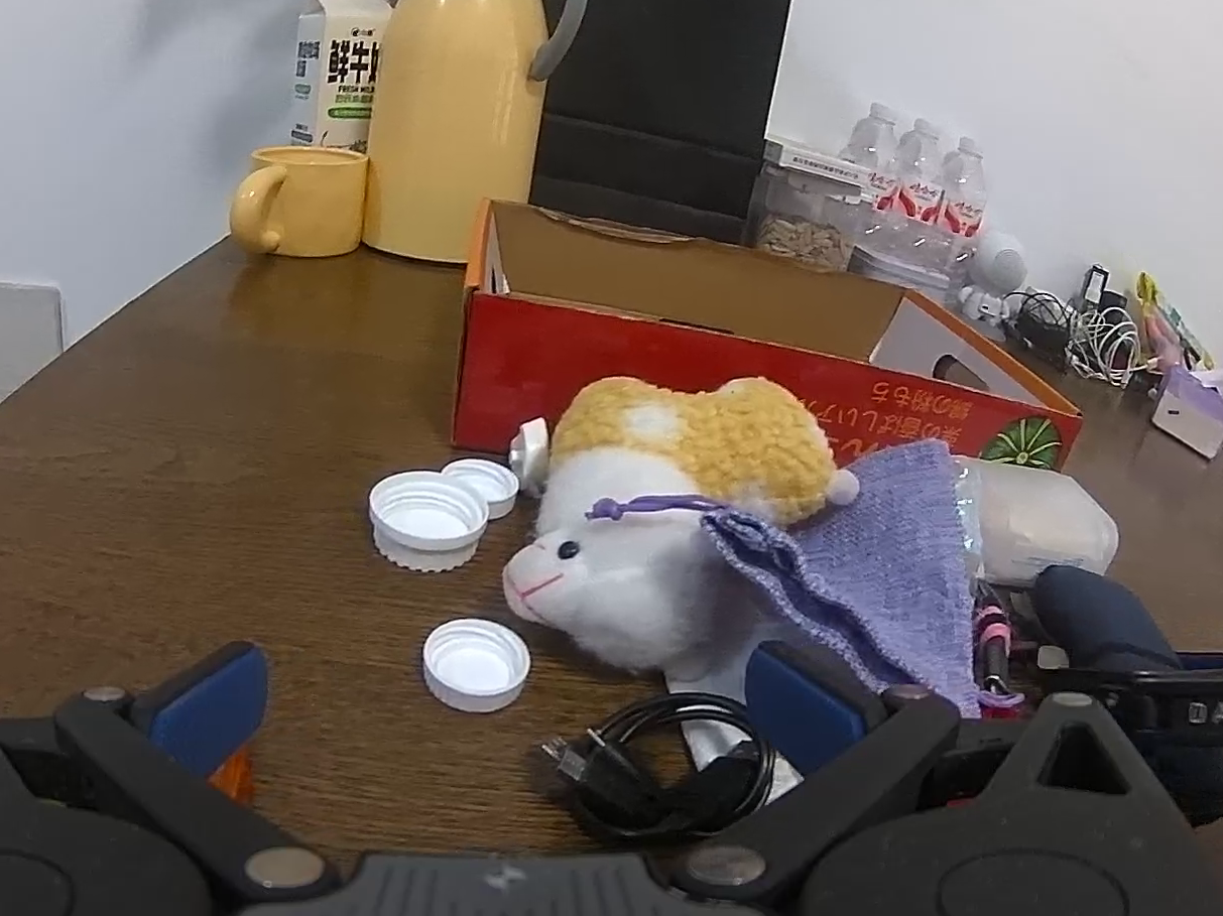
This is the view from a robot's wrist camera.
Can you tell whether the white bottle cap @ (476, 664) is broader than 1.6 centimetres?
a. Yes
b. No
a
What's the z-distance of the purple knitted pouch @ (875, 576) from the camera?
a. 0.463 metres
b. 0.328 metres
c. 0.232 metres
c
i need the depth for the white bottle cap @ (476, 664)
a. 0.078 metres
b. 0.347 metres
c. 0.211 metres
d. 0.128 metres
c
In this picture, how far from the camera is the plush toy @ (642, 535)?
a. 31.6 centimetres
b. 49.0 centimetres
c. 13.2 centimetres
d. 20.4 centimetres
d
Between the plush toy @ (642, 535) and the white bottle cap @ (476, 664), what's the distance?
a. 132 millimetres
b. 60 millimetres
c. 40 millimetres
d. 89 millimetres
b
